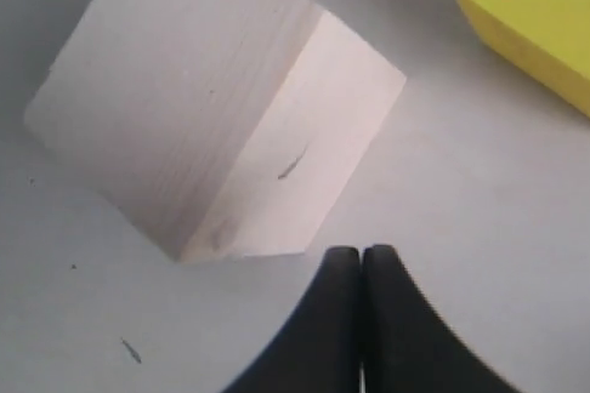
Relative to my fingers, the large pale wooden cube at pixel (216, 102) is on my left.
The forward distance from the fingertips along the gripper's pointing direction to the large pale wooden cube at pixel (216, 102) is 63 mm.
